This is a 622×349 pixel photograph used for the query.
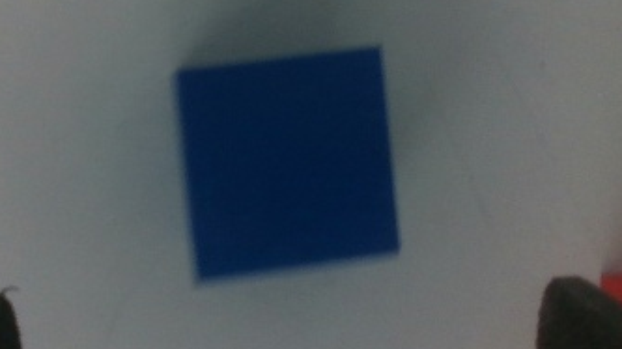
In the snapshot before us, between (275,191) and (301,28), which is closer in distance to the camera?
(275,191)

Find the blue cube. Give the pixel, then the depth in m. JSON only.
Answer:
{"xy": [284, 161], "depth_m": 0.200}

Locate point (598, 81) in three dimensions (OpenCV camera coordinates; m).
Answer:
(0.086, -0.028, 0.257)

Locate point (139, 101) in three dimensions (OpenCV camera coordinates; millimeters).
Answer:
(-49, -21, 239)

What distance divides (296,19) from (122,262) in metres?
0.086

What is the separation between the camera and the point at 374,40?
0.807 ft

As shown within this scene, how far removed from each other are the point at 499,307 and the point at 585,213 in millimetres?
38

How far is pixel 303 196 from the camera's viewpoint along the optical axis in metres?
0.202

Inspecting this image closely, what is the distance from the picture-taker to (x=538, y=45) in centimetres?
25.4

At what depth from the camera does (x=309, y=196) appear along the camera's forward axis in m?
0.202

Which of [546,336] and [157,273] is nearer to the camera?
[546,336]

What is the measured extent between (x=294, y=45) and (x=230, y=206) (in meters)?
0.064

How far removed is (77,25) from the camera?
0.234 metres

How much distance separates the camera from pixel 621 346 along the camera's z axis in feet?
0.316

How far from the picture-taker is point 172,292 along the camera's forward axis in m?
0.246

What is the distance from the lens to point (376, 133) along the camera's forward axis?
0.205 meters

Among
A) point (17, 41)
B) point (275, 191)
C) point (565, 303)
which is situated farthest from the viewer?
point (17, 41)

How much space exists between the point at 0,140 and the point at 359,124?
10.4 cm
